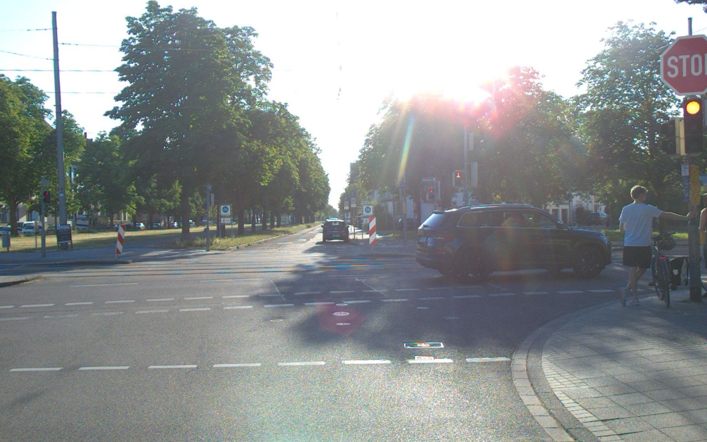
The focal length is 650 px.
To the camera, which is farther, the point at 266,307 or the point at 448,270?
the point at 448,270

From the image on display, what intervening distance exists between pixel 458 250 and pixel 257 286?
14.6 ft

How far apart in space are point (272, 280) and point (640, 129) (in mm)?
25582

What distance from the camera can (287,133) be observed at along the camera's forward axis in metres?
48.8

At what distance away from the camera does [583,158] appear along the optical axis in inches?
1399

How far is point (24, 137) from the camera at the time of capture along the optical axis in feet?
193

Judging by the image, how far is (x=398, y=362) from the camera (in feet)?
23.2

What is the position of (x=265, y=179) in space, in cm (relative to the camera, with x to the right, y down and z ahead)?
(-737, -333, 5486)

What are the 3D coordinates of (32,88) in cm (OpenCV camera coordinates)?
(-3365, -1318, 6922)

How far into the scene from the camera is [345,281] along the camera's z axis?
14.9m

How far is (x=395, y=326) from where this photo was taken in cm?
924

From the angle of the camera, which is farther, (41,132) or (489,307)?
(41,132)

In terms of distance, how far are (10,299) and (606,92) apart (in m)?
32.1

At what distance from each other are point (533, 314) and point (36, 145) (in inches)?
2697

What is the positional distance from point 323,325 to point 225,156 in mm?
28750

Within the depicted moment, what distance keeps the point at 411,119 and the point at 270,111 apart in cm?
1007

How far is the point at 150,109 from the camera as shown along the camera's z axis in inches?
1447

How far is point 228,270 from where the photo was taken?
18.3m

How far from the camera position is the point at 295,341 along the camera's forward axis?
27.2 ft

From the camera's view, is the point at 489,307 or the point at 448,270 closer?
the point at 489,307

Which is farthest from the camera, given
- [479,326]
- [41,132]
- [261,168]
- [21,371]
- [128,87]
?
[41,132]

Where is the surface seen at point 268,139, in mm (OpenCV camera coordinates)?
(-5882, -5363, 45412)

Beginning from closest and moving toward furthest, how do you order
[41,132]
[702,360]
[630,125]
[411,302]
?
[702,360], [411,302], [630,125], [41,132]
